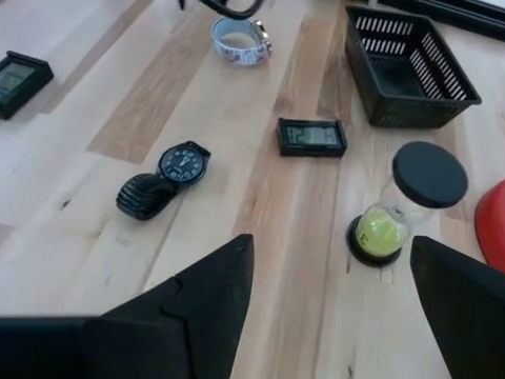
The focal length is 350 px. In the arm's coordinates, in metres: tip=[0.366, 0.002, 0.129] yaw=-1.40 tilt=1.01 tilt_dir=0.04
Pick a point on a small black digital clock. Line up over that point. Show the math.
Small black digital clock: pixel (308, 138)
Where the gripper would land: (269, 348)
Offset right in the image ≈ 0.023 m
Offset up in the image ≈ 0.179 m
Image right, in the arm's axes = (cos(yaw), sin(yaw)) = (cos(-1.40), sin(-1.40)) = (0.170, -0.985)
Image up, in the arm's axes = (-sin(yaw), cos(yaw)) = (0.985, 0.170)
Move = offset right · image right + offset up · image up = 0.023 · (0.170, -0.985) + 0.179 · (0.985, 0.170) = (0.180, 0.008) m
New position = tip + move = (0.366, 0.002) + (0.180, 0.008) = (0.546, 0.010) m
Distance to move = √(0.180² + 0.008²) = 0.180 m
Lined up to begin with (within 0.02 m)? 0.180 ≥ 0.02, so no
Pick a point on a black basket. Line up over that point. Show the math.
Black basket: pixel (398, 58)
Where the gripper would land: (269, 348)
Offset right in the image ≈ 0.145 m
Offset up in the image ≈ 0.356 m
Image right, in the arm's axes = (cos(yaw), sin(yaw)) = (cos(-1.40), sin(-1.40)) = (0.170, -0.985)
Image up, in the arm's axes = (-sin(yaw), cos(yaw)) = (0.985, 0.170)
Move = offset right · image right + offset up · image up = 0.145 · (0.170, -0.985) + 0.356 · (0.985, 0.170) = (0.375, -0.082) m
New position = tip + move = (0.366, 0.002) + (0.375, -0.082) = (0.741, -0.080) m
Distance to move = √(0.375² + (-0.082)²) = 0.384 m
Lined up to begin with (within 0.02 m)? 0.384 ≥ 0.02, so no
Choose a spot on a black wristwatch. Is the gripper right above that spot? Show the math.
Black wristwatch: pixel (149, 190)
Where the gripper would land: (269, 348)
Offset right in the image ≈ -0.095 m
Offset up in the image ≈ 0.095 m
Image right, in the arm's axes = (cos(yaw), sin(yaw)) = (cos(-1.40), sin(-1.40)) = (0.170, -0.985)
Image up, in the arm's axes = (-sin(yaw), cos(yaw)) = (0.985, 0.170)
Move = offset right · image right + offset up · image up = -0.095 · (0.170, -0.985) + 0.095 · (0.985, 0.170) = (0.077, 0.110) m
New position = tip + move = (0.366, 0.002) + (0.077, 0.110) = (0.443, 0.112) m
Distance to move = √(0.077² + 0.110²) = 0.134 m
Lined up (within 0.02 m)? 0.134 ≥ 0.02, so no
